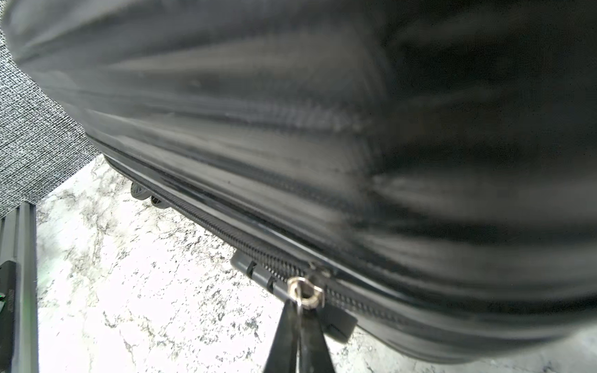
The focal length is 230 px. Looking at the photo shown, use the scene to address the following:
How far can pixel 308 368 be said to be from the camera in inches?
2.51

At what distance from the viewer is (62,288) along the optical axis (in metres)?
0.319

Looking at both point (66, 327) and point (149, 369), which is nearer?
point (149, 369)

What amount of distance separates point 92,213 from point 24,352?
0.206 metres

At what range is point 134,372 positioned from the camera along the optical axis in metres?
0.216

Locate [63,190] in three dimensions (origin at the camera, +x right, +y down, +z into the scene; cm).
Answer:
(-51.9, 0.8, 51.6)

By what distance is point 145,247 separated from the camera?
31.6cm

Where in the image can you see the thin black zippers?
(227, 231)

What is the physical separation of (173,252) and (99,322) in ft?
0.319

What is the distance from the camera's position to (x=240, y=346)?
0.649ft

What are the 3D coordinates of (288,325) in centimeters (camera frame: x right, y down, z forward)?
(-0.3, 4.3, 7.8)

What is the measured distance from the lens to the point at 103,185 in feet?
1.543

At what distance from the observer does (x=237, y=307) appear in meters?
0.220

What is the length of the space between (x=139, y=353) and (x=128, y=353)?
0.49 inches

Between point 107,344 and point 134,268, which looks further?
point 134,268

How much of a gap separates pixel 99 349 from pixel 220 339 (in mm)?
143

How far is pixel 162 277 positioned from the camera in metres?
0.273

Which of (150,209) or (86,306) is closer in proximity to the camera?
(86,306)
